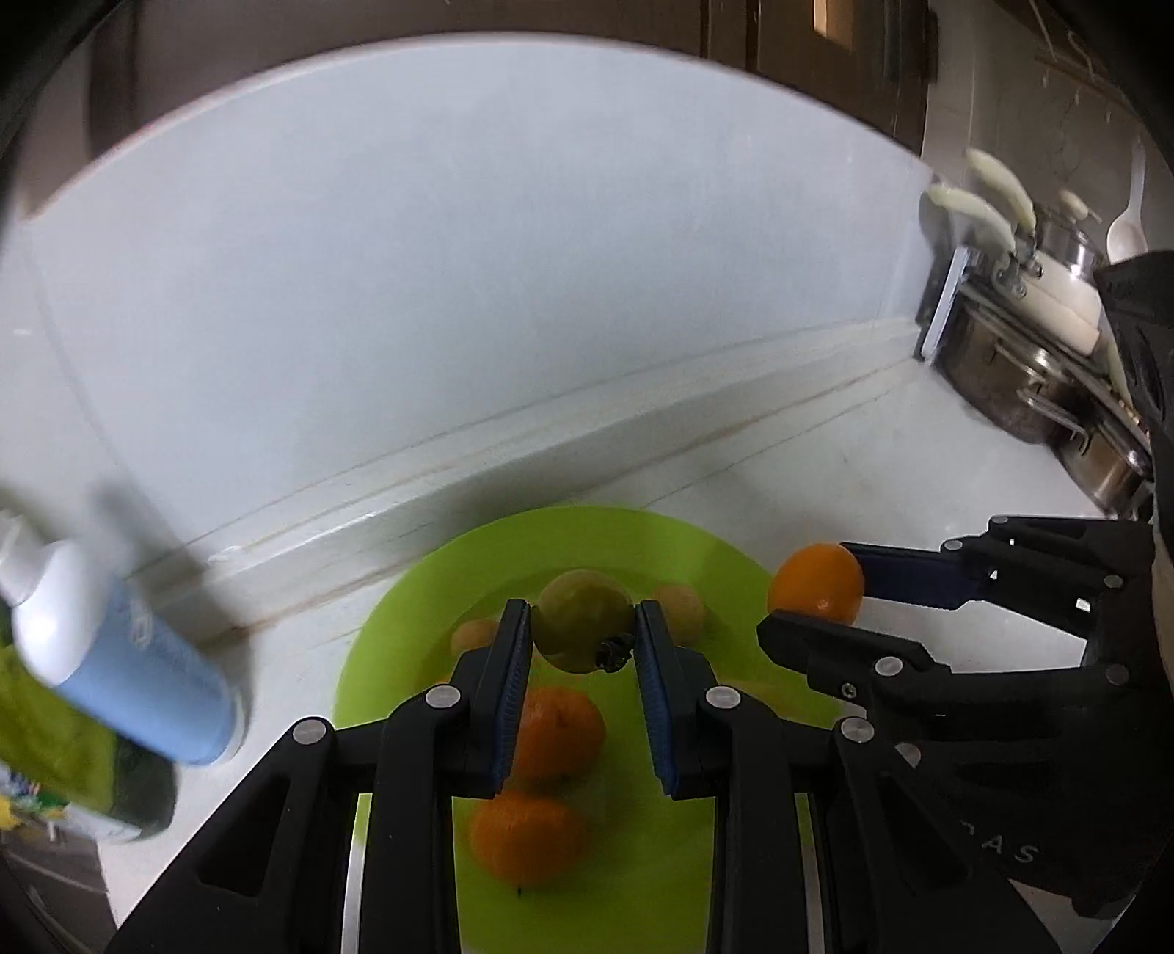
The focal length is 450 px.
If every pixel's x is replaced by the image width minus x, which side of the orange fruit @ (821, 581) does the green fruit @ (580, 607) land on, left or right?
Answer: Right
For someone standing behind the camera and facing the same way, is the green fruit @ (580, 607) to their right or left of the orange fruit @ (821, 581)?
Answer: Left
